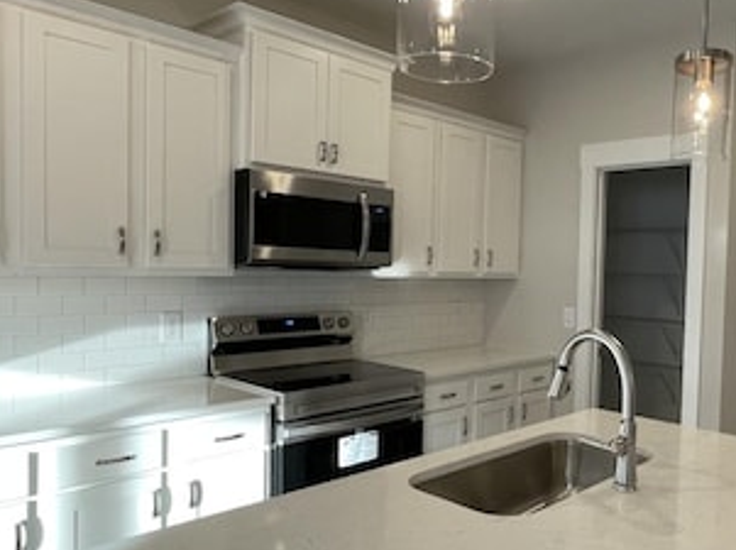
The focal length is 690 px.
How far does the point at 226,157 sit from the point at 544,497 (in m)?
1.92

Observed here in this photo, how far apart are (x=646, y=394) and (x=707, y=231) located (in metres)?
1.57

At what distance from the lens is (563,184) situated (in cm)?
401

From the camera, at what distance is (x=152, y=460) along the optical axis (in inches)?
103

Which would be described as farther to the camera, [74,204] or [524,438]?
[74,204]

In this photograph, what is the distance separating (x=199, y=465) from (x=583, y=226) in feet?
7.89

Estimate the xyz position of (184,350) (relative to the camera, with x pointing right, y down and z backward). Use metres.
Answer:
(-0.76, 0.34, -3.30)

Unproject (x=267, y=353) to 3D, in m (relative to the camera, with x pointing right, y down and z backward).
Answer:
(-0.43, 0.38, -3.48)

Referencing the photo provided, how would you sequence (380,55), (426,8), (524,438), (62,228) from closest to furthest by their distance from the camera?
(426,8) → (524,438) → (62,228) → (380,55)

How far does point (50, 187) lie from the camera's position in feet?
8.84

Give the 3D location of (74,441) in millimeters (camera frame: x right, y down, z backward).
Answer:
(-894, 540, -2470)

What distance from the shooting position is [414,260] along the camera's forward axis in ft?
12.4

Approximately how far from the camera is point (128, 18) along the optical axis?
111 inches

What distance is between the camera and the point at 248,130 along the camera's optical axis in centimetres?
304

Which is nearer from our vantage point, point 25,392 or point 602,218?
point 25,392

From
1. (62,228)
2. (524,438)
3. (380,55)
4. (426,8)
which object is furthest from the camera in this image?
(380,55)

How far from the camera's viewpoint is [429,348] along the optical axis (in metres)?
4.21

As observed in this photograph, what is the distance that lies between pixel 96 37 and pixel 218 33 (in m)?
0.56

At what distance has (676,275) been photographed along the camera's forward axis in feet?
13.7

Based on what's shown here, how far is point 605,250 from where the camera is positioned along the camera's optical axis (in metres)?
4.06

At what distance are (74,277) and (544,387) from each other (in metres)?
2.43

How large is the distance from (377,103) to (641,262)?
2.15m
